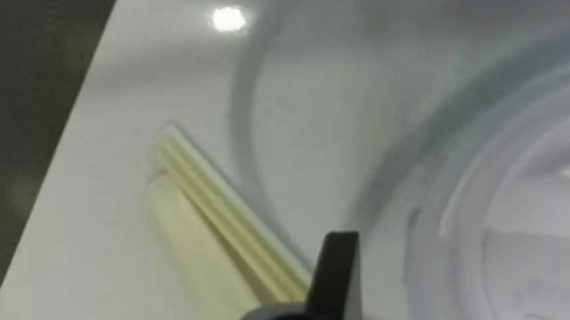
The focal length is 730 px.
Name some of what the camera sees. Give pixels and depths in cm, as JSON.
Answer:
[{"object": "sticks", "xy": [224, 218], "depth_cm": 19.2}]

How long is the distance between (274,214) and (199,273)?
2.7cm

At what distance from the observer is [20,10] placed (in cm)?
131.1

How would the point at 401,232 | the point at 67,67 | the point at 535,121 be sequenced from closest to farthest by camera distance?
1. the point at 535,121
2. the point at 401,232
3. the point at 67,67

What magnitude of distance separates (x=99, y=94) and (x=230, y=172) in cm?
4.0

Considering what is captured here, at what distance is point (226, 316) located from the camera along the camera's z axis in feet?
0.655

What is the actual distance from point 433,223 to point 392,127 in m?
0.025

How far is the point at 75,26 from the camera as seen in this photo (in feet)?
4.193

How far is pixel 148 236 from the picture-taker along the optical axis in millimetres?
205

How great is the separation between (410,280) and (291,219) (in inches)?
1.34

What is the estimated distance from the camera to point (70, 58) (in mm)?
1293

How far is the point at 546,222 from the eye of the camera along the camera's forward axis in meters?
0.162

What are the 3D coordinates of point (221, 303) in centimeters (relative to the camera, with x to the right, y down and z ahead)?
(-1.6, 3.8, 19.9)

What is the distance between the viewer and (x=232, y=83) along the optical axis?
18.7 centimetres

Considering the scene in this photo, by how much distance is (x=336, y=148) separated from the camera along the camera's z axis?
180 mm

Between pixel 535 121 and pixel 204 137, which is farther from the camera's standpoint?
pixel 204 137

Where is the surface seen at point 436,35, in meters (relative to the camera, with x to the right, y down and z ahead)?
(0.035, -0.029, 0.165)

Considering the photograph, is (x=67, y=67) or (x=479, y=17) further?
(x=67, y=67)
